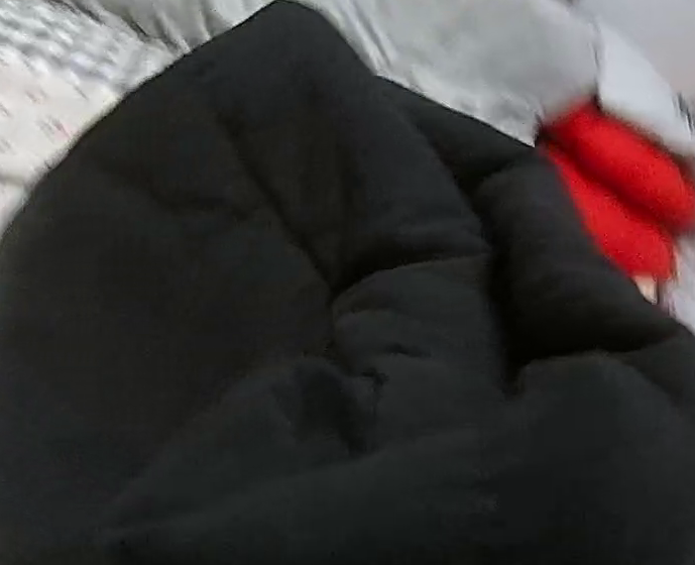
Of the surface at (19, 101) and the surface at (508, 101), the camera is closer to the surface at (19, 101).
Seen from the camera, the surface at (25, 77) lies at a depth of 391 mm.
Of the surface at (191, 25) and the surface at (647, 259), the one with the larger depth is the surface at (647, 259).
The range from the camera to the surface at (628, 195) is 941 mm.
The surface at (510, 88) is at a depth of 897 mm.
